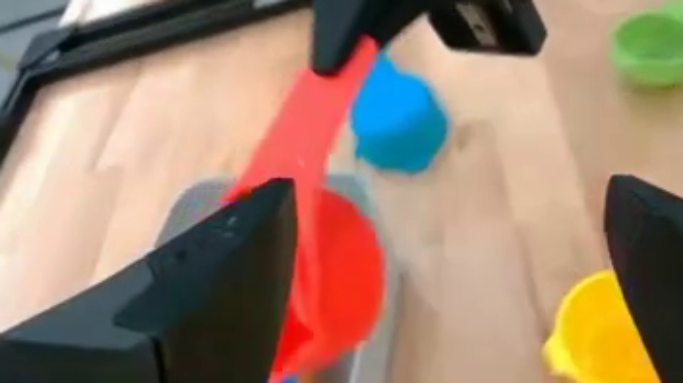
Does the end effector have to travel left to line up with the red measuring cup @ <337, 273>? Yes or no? Yes
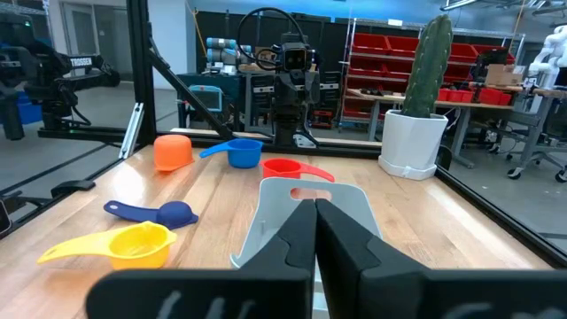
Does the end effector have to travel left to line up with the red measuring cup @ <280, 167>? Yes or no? Yes
